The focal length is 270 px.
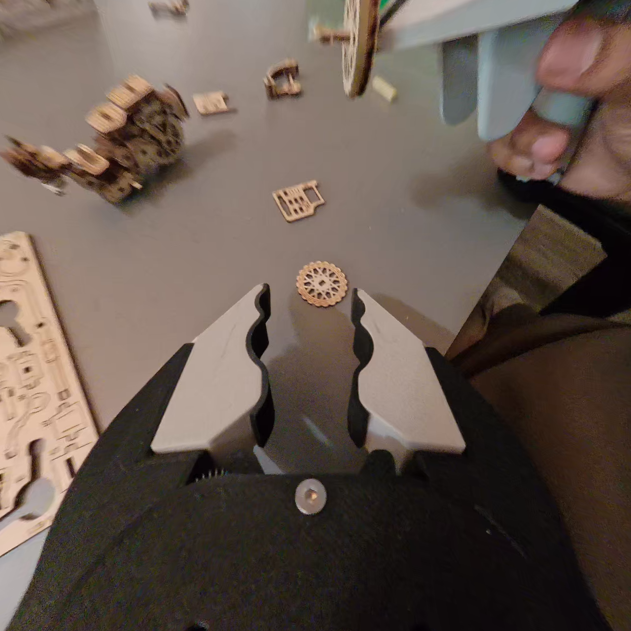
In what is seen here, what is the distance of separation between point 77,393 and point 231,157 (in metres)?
0.191

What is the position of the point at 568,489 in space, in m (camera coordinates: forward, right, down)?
(0.114, 0.108, 0.074)

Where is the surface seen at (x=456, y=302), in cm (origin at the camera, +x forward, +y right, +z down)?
(18.6, 9.9, -0.9)

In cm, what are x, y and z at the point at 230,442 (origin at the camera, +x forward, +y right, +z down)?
(6.4, -2.0, 3.1)

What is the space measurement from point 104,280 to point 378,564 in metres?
0.196

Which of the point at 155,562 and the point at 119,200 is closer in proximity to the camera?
the point at 155,562

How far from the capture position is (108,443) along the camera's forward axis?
0.063 m

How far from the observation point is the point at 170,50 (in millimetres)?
254

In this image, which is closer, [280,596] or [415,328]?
[280,596]

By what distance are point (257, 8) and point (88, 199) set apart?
300 millimetres

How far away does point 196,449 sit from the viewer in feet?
0.203

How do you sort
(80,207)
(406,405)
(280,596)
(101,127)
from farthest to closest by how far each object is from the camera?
(80,207), (101,127), (406,405), (280,596)

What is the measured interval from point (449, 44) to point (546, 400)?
179 mm

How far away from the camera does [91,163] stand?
6.34 inches

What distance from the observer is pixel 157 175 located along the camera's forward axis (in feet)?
0.653

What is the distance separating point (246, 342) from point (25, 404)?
0.436ft

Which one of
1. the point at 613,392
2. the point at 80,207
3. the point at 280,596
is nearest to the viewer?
the point at 280,596

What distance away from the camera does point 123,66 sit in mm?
239

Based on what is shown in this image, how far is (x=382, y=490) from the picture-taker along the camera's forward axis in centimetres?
5.1

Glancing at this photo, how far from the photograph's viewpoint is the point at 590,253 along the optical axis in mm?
1187

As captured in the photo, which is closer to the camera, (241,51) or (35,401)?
(35,401)

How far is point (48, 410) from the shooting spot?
134mm

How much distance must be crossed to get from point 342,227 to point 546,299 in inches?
49.41
